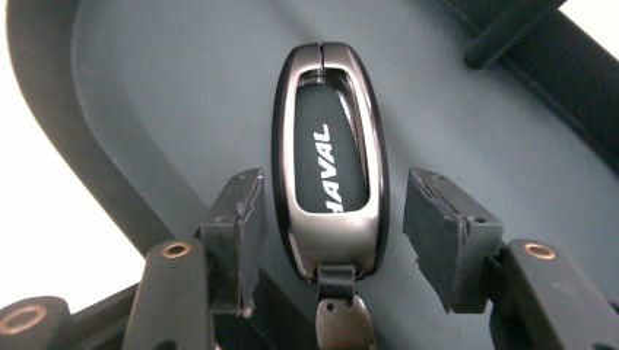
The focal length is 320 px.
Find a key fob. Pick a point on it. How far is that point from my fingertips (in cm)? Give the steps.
Where the fingertips would meet: at (334, 193), depth ≈ 11.2 cm
Key fob: at (329, 156), depth ≈ 9.4 cm
Forward = object depth - fingertip depth = 9.4 - 11.2 = -1.8 cm
Right of the fingertips ≈ -0.3 cm
Down from the fingertips ≈ -1.2 cm
Straight-line distance = √(forward² + right² + down²) = √((-1.8)² + (-0.3)² + (-1.2)²) = 2.2 cm
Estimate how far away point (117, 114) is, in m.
0.132
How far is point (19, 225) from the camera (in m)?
0.126
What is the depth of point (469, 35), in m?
0.134
